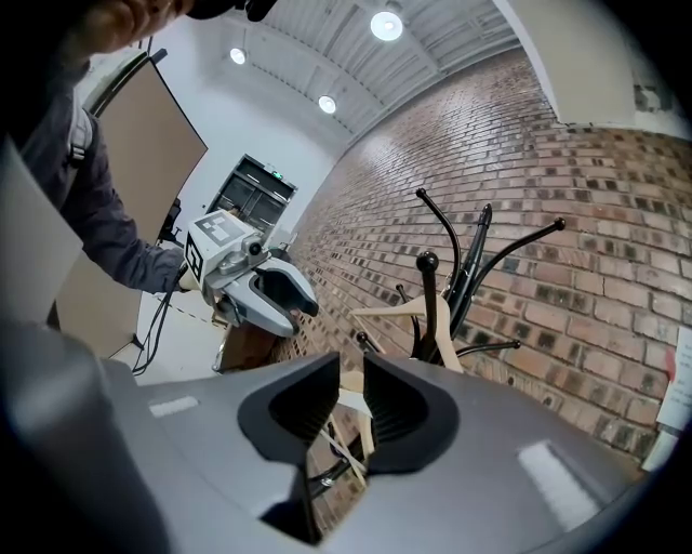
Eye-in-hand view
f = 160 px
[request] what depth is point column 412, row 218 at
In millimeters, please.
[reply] Point column 412, row 218 sits about 828 millimeters away.
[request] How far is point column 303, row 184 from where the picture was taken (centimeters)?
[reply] That's 424.1 centimeters.
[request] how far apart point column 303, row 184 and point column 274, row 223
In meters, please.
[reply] Close to 1.382 meters.
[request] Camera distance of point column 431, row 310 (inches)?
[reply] Roughly 7.6 inches from the viewpoint.
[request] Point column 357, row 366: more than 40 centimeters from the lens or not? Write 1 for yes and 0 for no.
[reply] 1
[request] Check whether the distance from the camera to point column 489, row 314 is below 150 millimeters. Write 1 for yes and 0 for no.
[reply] 0
